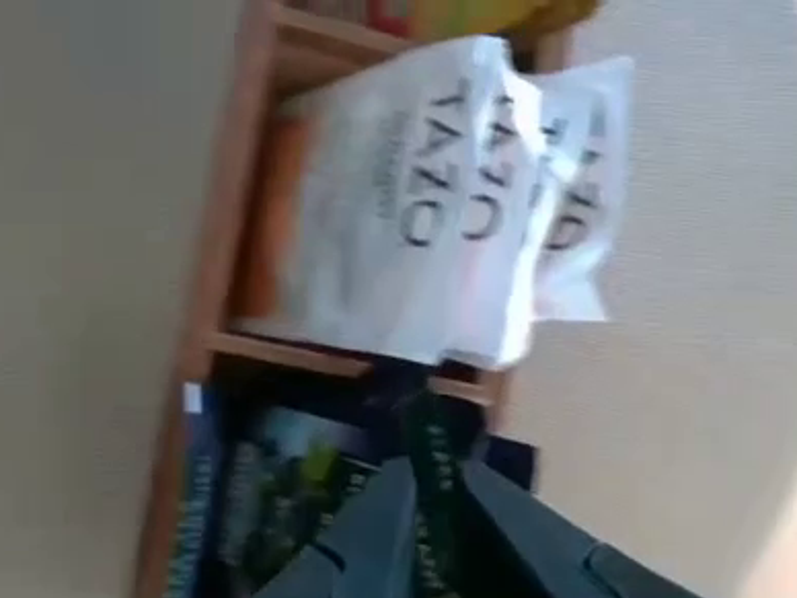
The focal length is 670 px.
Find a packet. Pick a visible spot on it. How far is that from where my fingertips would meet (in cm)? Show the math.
Where the fingertips would meet: pixel (439, 484), depth ~ 10.9 cm
Packet: pixel (354, 276), depth ~ 14.4 cm
Forward = object depth - fingertip depth = 14.4 - 10.9 = 3.5 cm
Right of the fingertips ~ -1.5 cm
Down from the fingertips ~ -3.9 cm
Distance = sqrt(forward**2 + right**2 + down**2) = sqrt(3.5**2 + (-1.5)**2 + (-3.9)**2) = 5.5 cm
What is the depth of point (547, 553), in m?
0.072
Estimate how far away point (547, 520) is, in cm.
8.1
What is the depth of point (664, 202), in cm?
21.9
